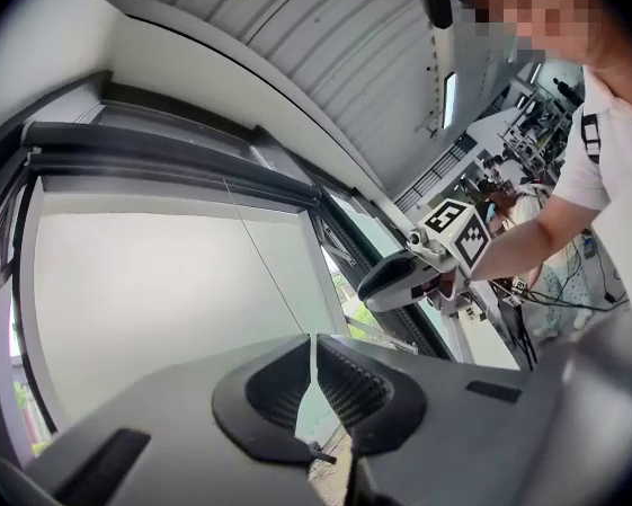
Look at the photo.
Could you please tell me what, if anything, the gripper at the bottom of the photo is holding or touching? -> The gripper appears to be holding a thin cord or wand that hangs in front of the pale panel.
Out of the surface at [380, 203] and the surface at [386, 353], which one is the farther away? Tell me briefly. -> That would be the surface at [380, 203].
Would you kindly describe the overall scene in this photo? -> This is a tilted, wide-angle view of an indoor space with large dark-framed windows, one covered by a pale panel or blind. On the right, a person in a short-sleeved top has an arm extended toward a handheld device with black-and-white square markers on it. Behind them is a busy area with cables, equipment and at least one other person.
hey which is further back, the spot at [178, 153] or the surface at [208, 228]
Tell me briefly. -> The surface at [208, 228] is the more distant one.
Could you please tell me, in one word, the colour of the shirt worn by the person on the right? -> White
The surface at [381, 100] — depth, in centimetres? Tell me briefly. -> 155.7 cm, roughly.
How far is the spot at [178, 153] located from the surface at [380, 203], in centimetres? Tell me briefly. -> Approximately 335.9 cm.
